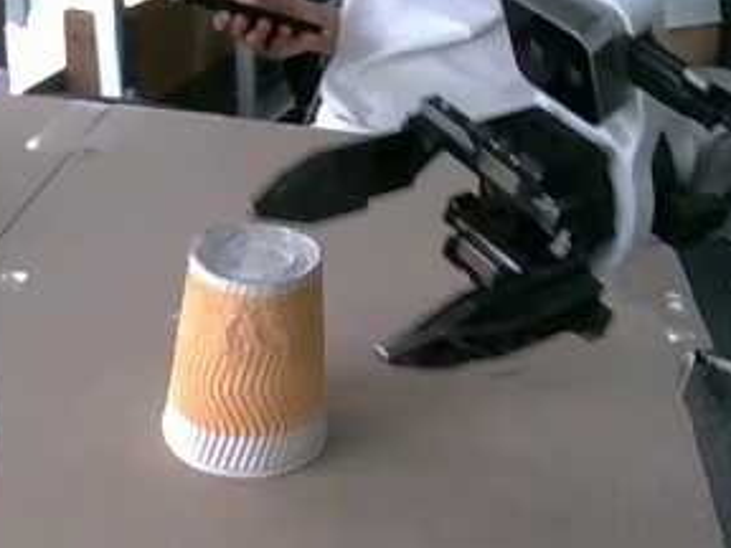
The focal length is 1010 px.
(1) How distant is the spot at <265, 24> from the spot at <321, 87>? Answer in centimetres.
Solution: 10.4 centimetres
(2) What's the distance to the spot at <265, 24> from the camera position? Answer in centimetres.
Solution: 106.1 centimetres
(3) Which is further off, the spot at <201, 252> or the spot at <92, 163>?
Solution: the spot at <92, 163>
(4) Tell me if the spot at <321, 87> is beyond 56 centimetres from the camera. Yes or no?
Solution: yes
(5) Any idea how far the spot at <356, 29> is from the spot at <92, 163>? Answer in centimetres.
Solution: 53.3 centimetres
